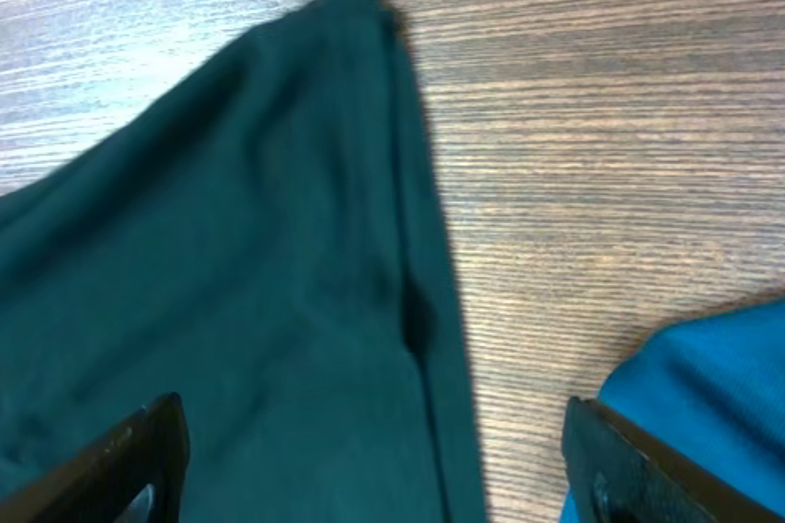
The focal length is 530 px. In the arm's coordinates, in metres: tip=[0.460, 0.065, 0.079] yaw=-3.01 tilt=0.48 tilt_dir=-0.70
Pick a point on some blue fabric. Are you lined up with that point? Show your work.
Blue fabric: at (769, 386)
Where the gripper would land: (475, 310)
Offset right in the image: about 0.083 m
Offset up in the image: about -0.012 m
Image right, in the arm's axes = (cos(yaw), sin(yaw)) = (cos(-3.01), sin(-3.01)) = (-0.991, -0.131)
Image up, in the arm's axes = (-sin(yaw), cos(yaw)) = (0.131, -0.991)
Move = offset right * image right + offset up * image up = 0.083 * (-0.991, -0.131) + (-0.012) * (0.131, -0.991) = (-0.084, 0.001) m
Target = tip + move = (0.460, 0.065) + (-0.084, 0.001) = (0.376, 0.066) m
Distance to move = sqrt((-0.084)^2 + 0.001^2) = 0.084 m
Lined up (within 0.02 m)? 0.084 >= 0.02, so no
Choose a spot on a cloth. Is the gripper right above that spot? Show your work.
Cloth: at (215, 268)
Where the gripper would land: (475, 310)
Offset right in the image: about -0.106 m
Offset up in the image: about 0.008 m
Image right, in the arm's axes = (cos(yaw), sin(yaw)) = (cos(-3.01), sin(-3.01)) = (-0.991, -0.131)
Image up, in the arm's axes = (-sin(yaw), cos(yaw)) = (0.131, -0.991)
Move = offset right * image right + offset up * image up = -0.106 * (-0.991, -0.131) + 0.008 * (0.131, -0.991) = (0.106, 0.006) m
Target = tip + move = (0.460, 0.065) + (0.106, 0.006) = (0.566, 0.071) m
Distance to move = sqrt(0.106^2 + 0.006^2) = 0.106 m
Lined up (within 0.02 m)? 0.106 >= 0.02, so no
